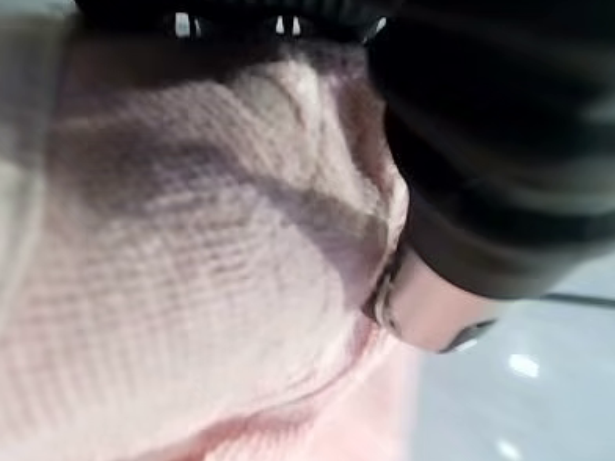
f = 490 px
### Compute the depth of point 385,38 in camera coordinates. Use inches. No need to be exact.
About 3 in from the camera.

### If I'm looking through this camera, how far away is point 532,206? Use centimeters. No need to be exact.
Approximately 7 cm.

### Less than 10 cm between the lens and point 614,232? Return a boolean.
True

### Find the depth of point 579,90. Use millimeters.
The camera is 56 mm from point 579,90.

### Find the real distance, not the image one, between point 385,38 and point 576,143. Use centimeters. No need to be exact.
Estimated: 3 cm.

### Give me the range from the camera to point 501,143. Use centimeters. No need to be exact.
Roughly 6 cm.

